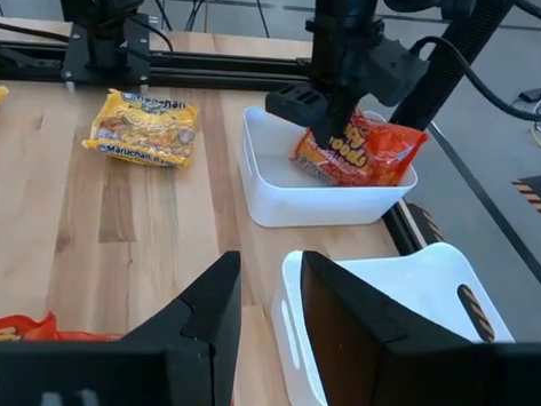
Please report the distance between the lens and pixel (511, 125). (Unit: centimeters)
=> I'd say 244.7 cm.
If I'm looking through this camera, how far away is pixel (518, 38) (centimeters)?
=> Around 325.6 cm.
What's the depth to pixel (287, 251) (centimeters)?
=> It's 44.3 cm away.
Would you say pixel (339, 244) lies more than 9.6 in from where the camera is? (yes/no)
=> yes
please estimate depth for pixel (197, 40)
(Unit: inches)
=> 27.2 in or so.
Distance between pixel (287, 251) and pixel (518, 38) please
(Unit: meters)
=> About 3.767 m.
